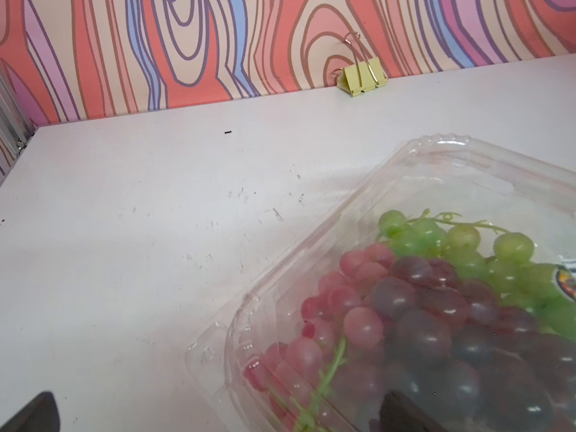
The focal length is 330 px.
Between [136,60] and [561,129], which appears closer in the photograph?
[561,129]

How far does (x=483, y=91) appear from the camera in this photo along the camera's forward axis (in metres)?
0.438

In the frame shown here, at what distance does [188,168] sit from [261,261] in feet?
0.478

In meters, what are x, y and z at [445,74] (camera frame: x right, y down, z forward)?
(0.189, -0.165, 0.469)

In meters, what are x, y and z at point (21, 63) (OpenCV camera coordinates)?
(-0.356, -0.194, 0.384)

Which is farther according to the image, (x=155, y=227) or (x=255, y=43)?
(x=255, y=43)

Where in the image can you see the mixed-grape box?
(459, 318)

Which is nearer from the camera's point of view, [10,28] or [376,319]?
[376,319]

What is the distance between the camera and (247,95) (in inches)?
18.95

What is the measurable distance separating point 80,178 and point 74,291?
147mm

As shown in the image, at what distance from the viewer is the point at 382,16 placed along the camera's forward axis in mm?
455

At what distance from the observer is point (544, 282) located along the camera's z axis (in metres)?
0.201

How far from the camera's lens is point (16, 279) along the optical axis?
0.792ft

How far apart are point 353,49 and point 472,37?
150 millimetres

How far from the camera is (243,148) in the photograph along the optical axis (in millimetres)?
365

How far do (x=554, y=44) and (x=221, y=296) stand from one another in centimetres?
54.7

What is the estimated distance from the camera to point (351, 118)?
0.403 metres

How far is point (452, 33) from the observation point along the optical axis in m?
0.484

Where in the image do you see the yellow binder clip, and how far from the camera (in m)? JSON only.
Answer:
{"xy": [360, 77], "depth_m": 0.437}
